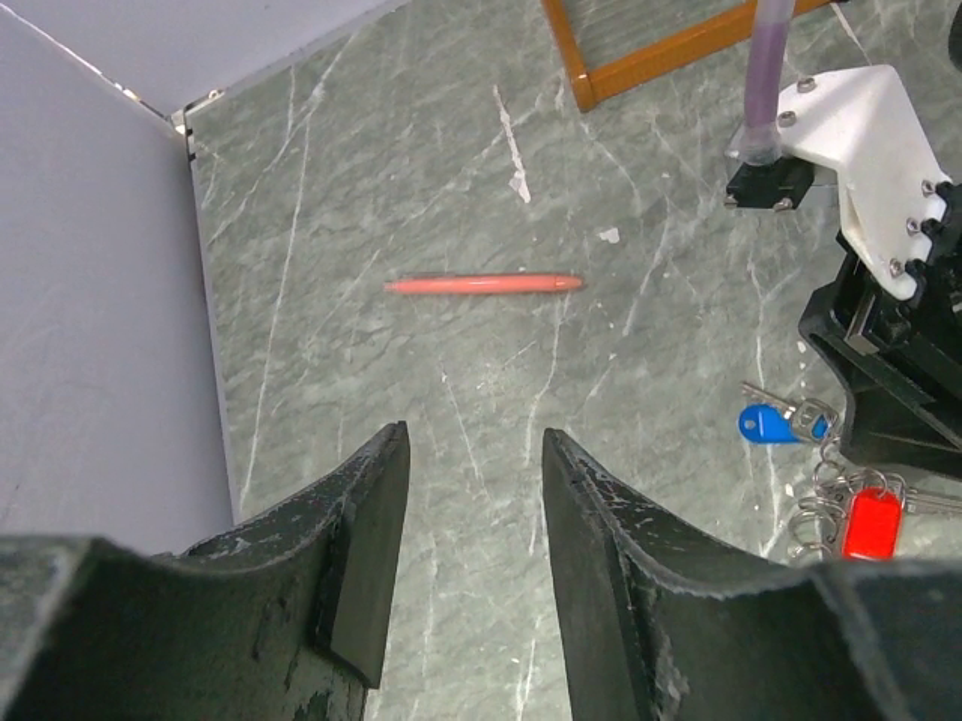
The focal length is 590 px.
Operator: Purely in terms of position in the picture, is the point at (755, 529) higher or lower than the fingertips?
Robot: Lower
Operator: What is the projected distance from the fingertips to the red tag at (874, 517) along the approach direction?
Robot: Approx. 5.6 centimetres
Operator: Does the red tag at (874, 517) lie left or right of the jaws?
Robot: Right
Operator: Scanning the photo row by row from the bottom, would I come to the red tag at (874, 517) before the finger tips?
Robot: Yes
